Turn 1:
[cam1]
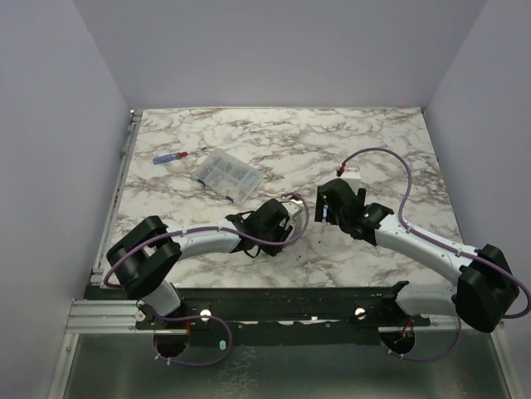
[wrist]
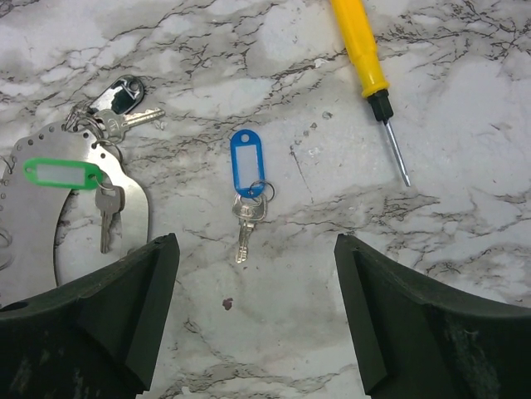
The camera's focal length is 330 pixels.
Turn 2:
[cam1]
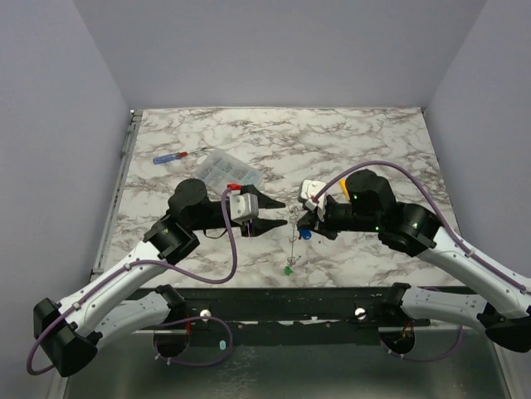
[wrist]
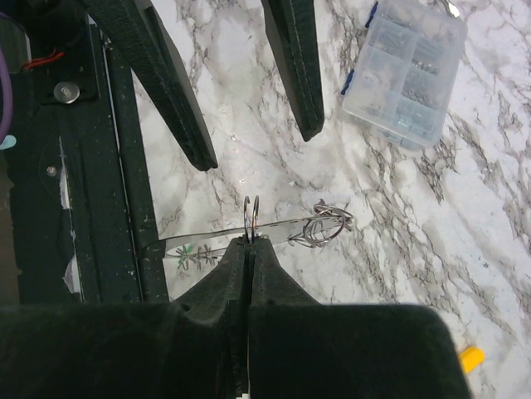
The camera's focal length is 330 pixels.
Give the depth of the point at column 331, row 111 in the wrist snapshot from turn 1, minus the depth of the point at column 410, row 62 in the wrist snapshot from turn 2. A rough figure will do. -212 millimetres
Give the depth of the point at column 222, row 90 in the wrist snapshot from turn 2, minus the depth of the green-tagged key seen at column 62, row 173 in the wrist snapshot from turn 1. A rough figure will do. 198 millimetres
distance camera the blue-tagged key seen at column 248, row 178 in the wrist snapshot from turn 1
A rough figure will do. 234 millimetres
